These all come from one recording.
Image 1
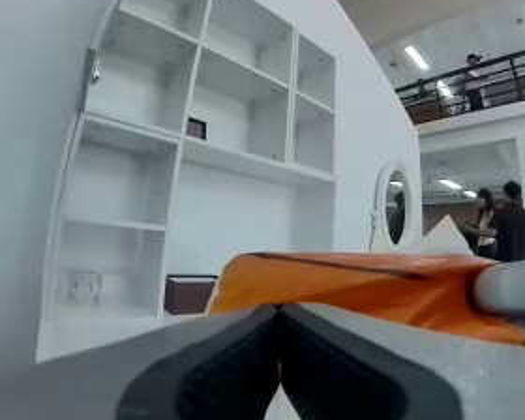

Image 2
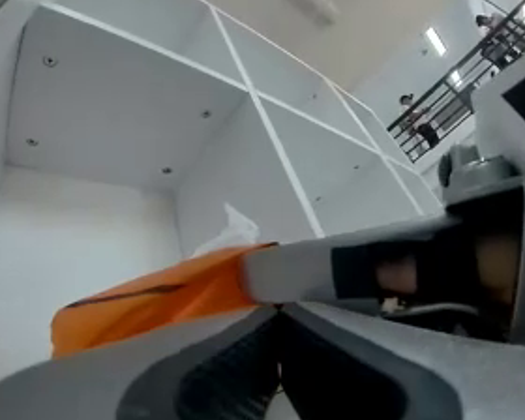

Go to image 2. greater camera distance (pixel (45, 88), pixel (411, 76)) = pixel (411, 76)
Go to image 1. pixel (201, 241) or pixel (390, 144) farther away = pixel (390, 144)
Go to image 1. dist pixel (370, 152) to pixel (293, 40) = 106.8 cm
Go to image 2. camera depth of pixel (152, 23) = 48.3 cm
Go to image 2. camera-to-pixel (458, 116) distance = 348.0 cm
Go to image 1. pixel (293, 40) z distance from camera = 104.5 cm
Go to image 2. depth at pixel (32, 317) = 26.8 cm
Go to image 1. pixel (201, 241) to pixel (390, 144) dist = 172.2 cm
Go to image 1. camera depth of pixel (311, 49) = 115.6 cm
